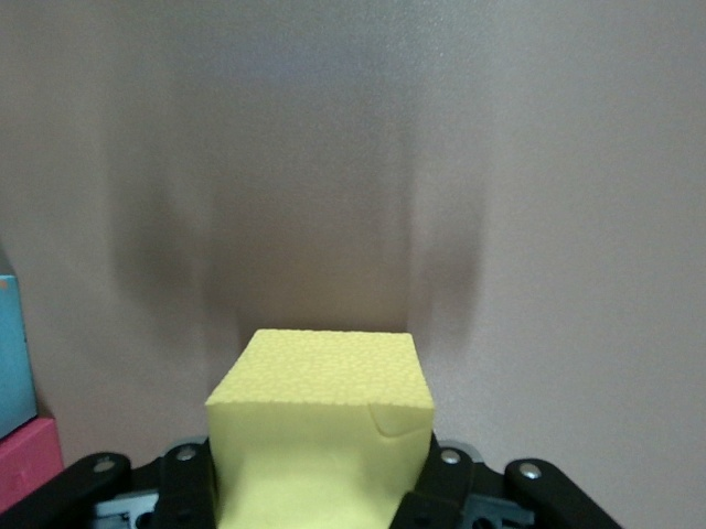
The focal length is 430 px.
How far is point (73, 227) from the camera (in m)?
0.166
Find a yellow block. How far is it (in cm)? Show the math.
Position in the image: (322, 413)
Endpoints: (209, 429), (430, 429)
Apparent span = 430 - 209 = 221 px
Real span: about 5.5 cm
Depth = focal length * real span / apparent span = 430 * 5.5 / 221 = 10.7 cm
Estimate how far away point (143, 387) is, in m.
0.177
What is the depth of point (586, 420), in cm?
17.6
